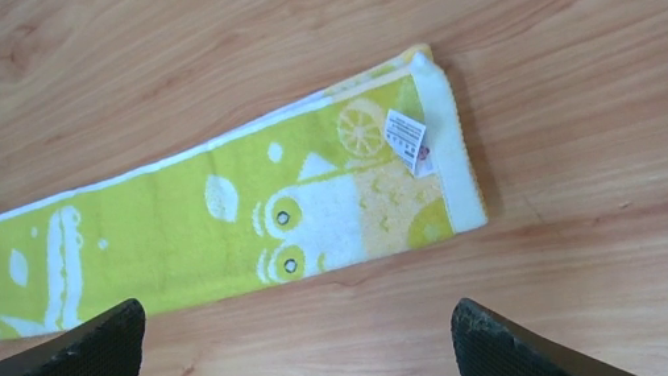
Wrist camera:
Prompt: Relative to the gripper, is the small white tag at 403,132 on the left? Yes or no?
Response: no

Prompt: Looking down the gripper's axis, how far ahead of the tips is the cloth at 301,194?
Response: 17.4 centimeters

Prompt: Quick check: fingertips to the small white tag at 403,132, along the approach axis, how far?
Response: 16.5 centimeters

